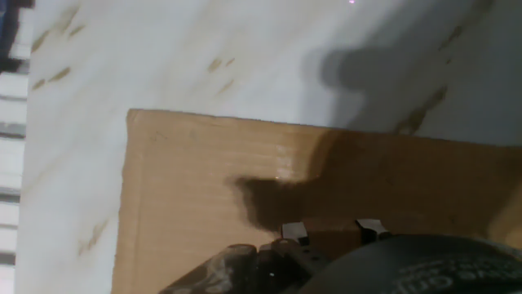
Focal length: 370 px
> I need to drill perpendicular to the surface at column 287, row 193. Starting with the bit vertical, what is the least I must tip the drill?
1 degree
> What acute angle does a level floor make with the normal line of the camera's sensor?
88 degrees
